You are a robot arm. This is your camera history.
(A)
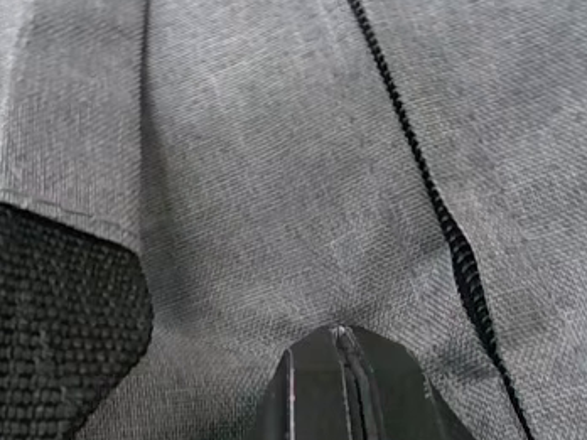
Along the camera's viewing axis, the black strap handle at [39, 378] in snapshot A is 7.5 cm out.
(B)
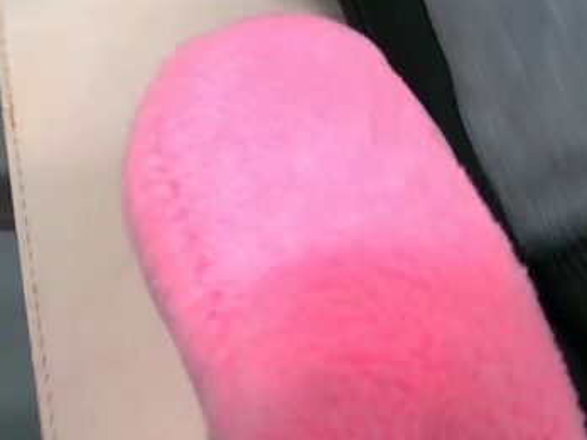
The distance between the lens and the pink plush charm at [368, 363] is 5.5 cm.
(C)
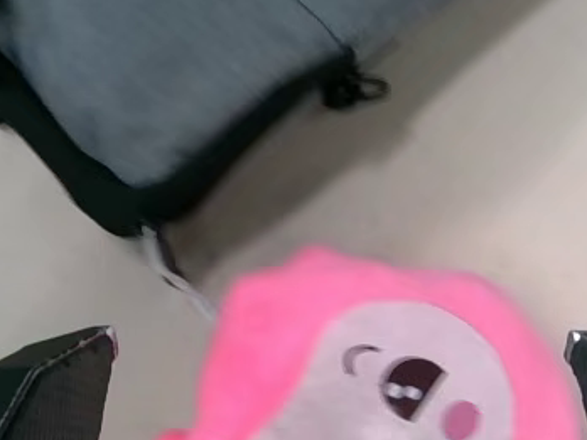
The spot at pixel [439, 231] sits 18.7 cm from the camera.
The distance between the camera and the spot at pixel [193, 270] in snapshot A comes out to 10.1 cm.
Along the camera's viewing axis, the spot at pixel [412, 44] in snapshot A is 9.9 cm out.
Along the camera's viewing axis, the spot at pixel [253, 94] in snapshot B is 7.7 cm out.
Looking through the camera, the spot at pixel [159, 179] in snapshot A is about 10.4 cm away.
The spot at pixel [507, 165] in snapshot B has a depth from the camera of 9.3 cm.
